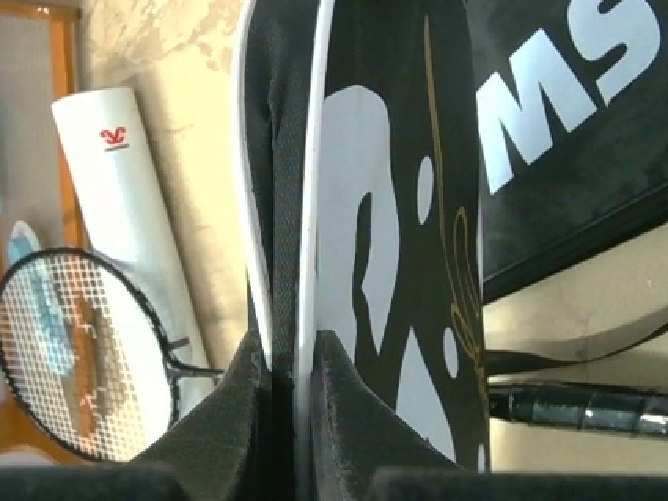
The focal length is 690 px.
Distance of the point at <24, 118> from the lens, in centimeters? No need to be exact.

65

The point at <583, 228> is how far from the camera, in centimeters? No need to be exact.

35

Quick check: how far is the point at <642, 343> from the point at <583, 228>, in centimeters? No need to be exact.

7

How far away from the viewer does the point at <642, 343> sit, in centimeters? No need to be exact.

35

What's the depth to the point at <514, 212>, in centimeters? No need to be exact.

37

